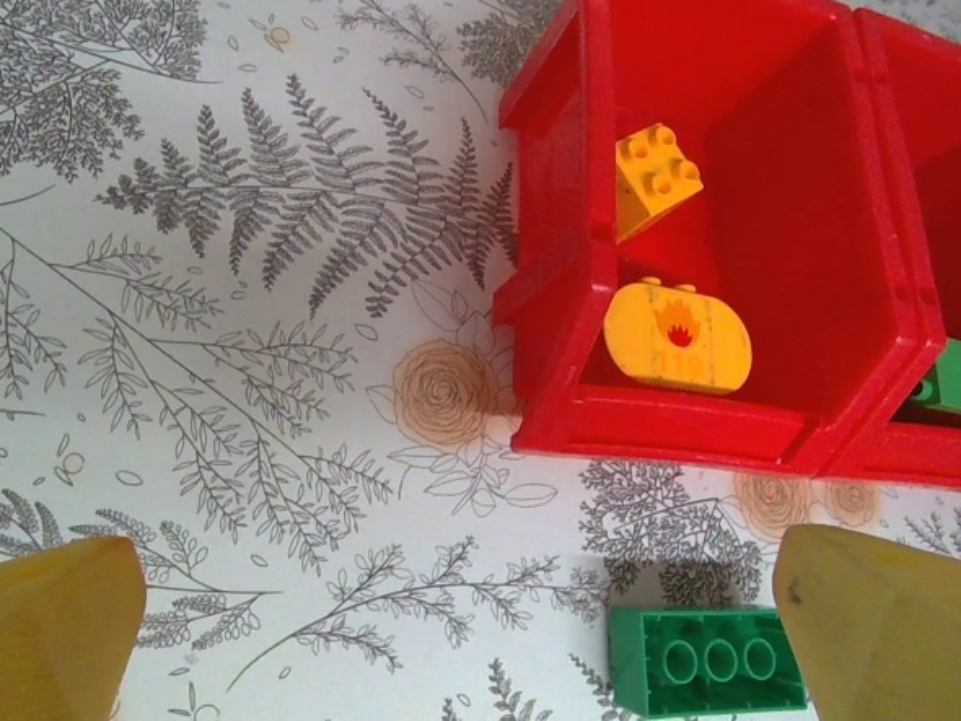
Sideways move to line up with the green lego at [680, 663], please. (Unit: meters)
Estimate: 0.077 m to the right.
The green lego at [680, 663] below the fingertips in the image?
Yes.
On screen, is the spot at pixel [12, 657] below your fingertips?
Yes.
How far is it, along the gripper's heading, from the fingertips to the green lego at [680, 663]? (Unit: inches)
2.8 in from the fingertips.
